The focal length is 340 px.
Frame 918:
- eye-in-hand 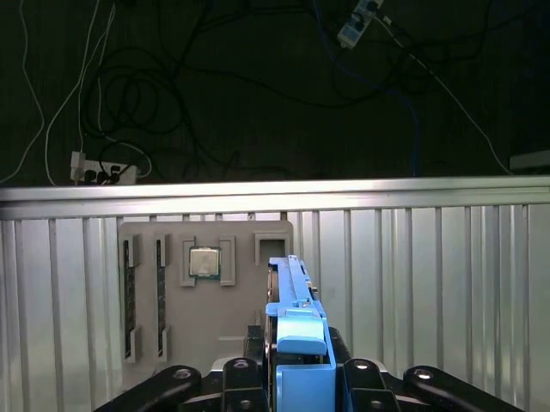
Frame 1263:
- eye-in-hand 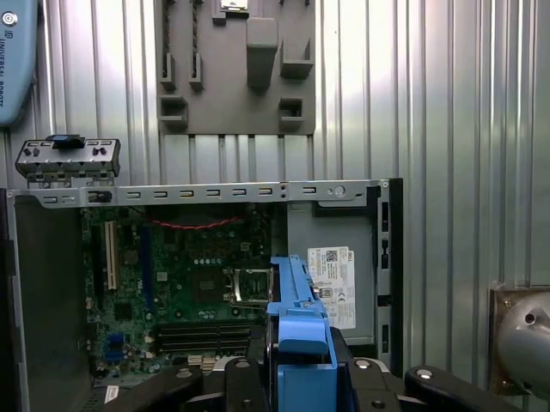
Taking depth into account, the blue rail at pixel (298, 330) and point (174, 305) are 36.4 centimetres apart.
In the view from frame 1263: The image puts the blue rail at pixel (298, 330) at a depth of 11.9 centimetres.
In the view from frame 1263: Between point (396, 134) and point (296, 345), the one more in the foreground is point (296, 345).
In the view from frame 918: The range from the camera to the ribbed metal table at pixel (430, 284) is 43.9 centimetres.
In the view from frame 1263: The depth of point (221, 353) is 44.7 centimetres.
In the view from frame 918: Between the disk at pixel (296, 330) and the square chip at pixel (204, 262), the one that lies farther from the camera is the square chip.
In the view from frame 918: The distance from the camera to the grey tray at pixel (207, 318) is 41.1 centimetres.
